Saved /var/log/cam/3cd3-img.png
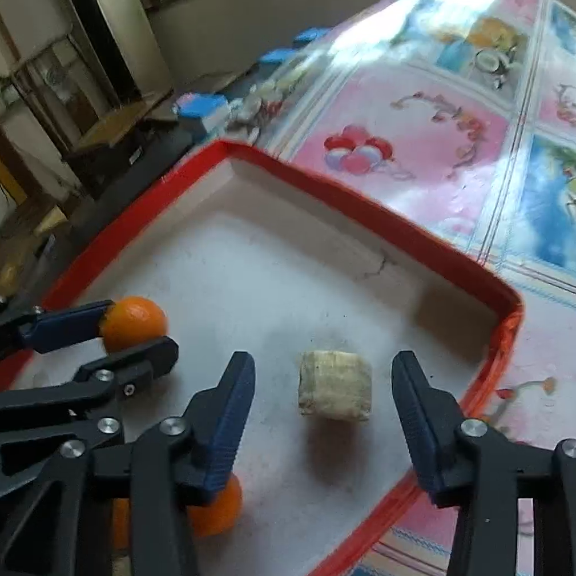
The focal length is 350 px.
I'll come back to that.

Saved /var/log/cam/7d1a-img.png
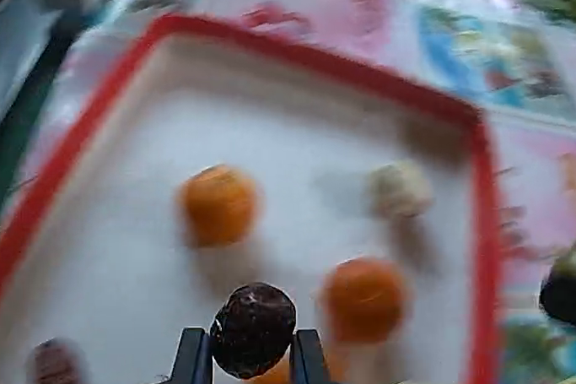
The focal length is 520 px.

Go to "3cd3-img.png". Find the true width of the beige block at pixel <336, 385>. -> 1.0 inches
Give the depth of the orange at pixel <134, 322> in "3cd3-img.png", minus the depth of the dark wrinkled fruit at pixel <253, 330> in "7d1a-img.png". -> 1.0 inches
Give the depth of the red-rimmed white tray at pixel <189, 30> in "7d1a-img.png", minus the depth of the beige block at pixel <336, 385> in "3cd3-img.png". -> 6.9 inches
